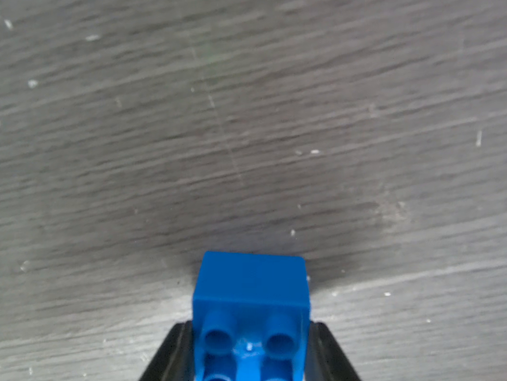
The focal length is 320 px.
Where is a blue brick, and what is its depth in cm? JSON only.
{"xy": [251, 298], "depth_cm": 8.7}
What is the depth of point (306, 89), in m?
0.08
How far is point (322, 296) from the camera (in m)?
0.10
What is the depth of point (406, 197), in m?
0.09
